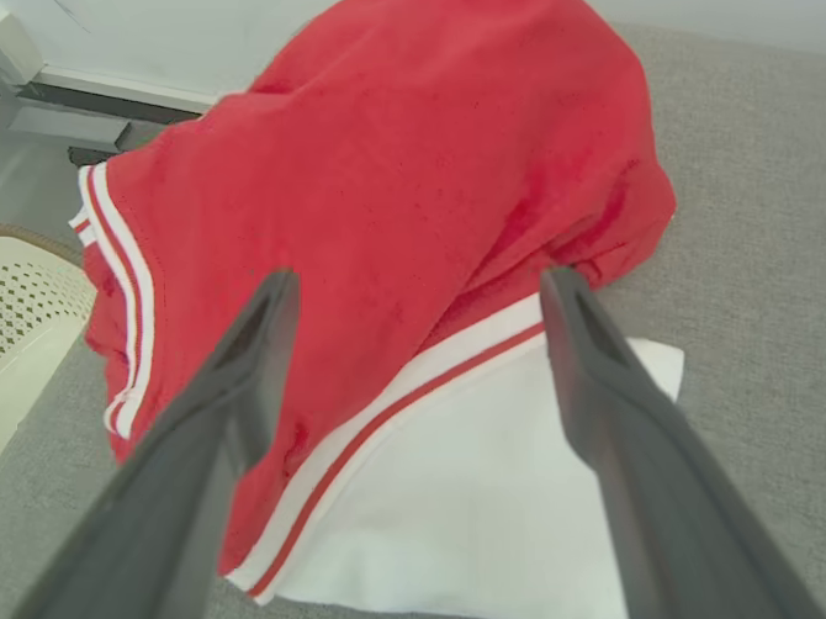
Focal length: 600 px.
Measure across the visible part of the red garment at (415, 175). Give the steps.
Real size ≈ 23.7 cm
Opposite edges: (110, 406), (610, 29)
Size in pixels = √((610 − 110)² + (406 − 29)²) = 626 px
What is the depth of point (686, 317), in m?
0.243
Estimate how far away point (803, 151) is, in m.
0.296
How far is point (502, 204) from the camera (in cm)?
20.5
